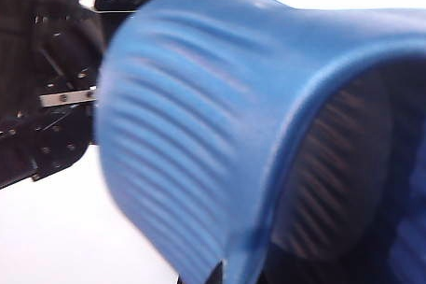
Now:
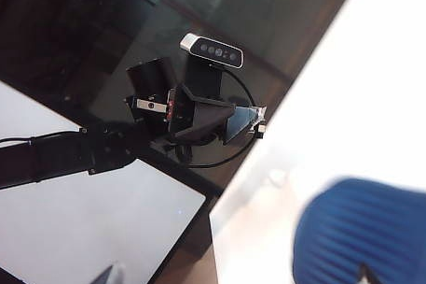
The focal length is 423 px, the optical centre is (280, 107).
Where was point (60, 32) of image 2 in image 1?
[38, 60]
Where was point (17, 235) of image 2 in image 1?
[43, 264]
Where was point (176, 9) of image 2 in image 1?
out of view
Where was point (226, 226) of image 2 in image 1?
hidden
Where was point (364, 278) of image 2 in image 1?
on the gripper
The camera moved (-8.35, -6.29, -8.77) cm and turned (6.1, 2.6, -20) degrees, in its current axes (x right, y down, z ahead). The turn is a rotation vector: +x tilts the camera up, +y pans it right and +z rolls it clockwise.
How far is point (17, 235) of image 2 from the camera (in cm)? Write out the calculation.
Same point in image 1: (43, 264)
Lens distortion: small
Corrected for the turn = (43, 264) rotated by (-6.1, -2.6, 20) degrees = (-42, 220)
Parallax in x = -42 - 17 = -59 px
Pixels from centre = -42 - 280 = -322 px
Depth = (focal length × move right - pixels from centre × move ahead) / parallax = (423 × (-8.35) - (-322) × (-8.77)) / (-59) = (-3532.05 - 2823.94) / (-59) = -6355.99 / (-59) = 107.7 cm
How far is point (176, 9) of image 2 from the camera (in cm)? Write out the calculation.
Same point in image 1: out of view, so can't triangulate
Depth by eye ≈ 298.7 cm
